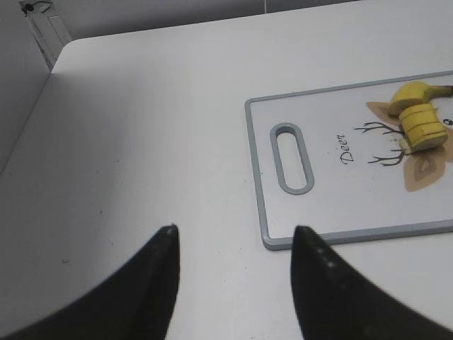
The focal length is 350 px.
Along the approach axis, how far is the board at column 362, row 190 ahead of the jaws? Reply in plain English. Around 9.4in to go.
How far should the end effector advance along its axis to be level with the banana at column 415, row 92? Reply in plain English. 12.6in.
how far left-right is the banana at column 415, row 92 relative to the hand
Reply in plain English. About 8.6in to the right, I think.
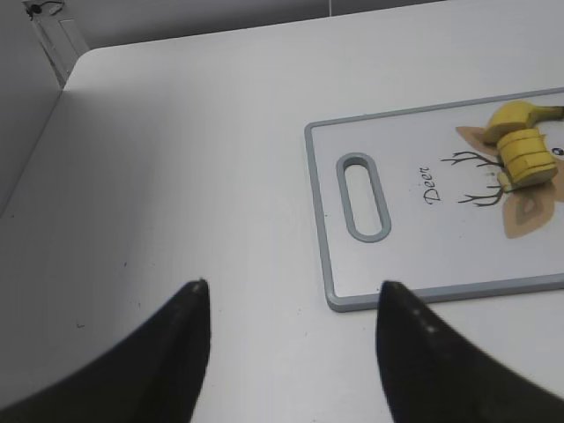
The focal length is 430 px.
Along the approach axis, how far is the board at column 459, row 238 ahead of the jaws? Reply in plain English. Around 9.3in to go.
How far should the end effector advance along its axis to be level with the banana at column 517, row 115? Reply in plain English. 12.6in.
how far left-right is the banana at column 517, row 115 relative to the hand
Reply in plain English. About 8.6in to the right, I think.
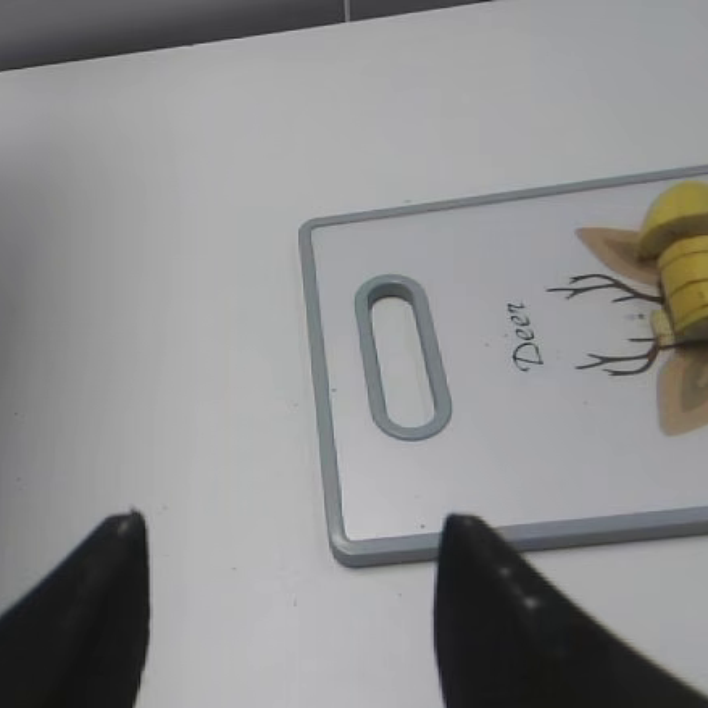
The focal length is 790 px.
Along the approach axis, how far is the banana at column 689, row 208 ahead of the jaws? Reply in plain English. Around 12.5in to go.
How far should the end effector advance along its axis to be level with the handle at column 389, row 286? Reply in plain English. 12.9in.
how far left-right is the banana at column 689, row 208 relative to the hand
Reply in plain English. About 8.3in to the right, I think.
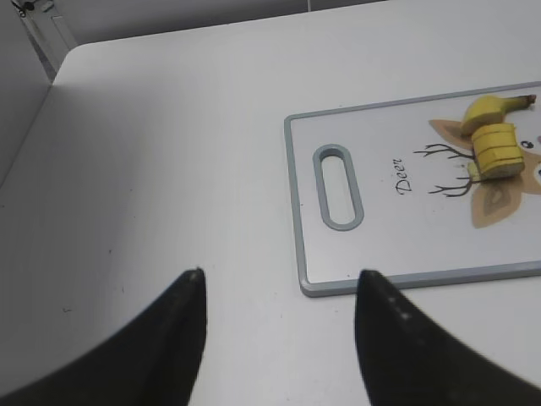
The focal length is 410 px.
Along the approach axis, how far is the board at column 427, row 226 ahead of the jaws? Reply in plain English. Around 9.4in to go.
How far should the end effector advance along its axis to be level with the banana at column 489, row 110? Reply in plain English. 12.4in.
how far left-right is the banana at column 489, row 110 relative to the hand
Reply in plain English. About 8.2in to the right, I think.
